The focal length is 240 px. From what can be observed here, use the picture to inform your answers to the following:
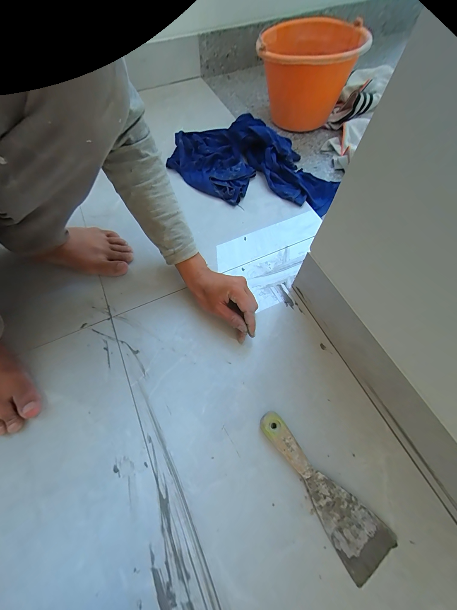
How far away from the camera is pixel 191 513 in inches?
12.11

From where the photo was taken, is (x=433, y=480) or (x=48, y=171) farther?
(x=433, y=480)

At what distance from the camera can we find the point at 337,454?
0.336m

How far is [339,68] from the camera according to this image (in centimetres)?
54.4

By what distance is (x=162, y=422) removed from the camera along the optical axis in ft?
1.163

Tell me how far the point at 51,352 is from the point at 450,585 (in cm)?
62.5

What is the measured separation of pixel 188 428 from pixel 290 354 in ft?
0.640

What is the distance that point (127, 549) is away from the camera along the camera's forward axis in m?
0.294

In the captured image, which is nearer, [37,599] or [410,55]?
[410,55]

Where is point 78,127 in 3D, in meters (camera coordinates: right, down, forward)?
(-0.112, -0.133, 0.178)

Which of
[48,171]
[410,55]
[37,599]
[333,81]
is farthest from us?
[333,81]

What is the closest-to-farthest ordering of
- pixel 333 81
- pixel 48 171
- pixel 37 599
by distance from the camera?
pixel 48 171
pixel 37 599
pixel 333 81

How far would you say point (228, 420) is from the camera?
35.5 cm

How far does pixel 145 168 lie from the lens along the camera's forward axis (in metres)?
0.337

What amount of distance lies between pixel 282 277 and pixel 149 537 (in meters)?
0.433

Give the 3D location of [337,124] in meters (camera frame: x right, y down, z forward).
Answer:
(0.308, -0.508, 0.670)

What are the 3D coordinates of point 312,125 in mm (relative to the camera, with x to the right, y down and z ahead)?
(220, -468, 624)

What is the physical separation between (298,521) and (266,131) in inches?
28.65

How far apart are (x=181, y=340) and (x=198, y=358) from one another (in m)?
0.046

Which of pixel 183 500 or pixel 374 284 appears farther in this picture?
pixel 183 500

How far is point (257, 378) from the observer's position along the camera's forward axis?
1.250 feet

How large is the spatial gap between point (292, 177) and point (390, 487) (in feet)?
1.947

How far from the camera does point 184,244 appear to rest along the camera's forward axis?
38.2cm
